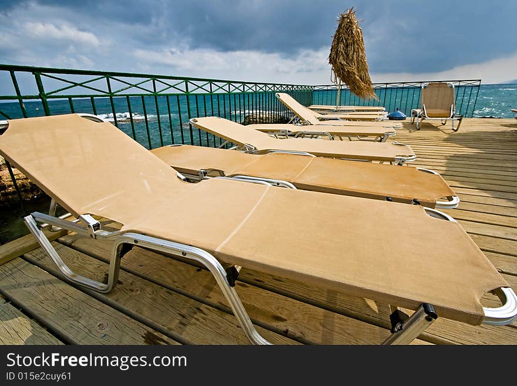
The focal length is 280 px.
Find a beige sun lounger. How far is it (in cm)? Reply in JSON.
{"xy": [313, 175], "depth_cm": 150.0}
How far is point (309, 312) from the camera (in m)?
1.134
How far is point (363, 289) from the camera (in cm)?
88.1
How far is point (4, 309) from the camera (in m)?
1.142
